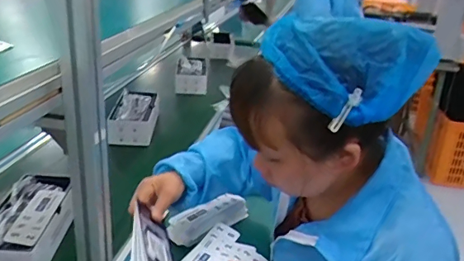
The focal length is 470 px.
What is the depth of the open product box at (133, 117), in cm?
139.9
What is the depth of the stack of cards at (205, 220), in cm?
98.9
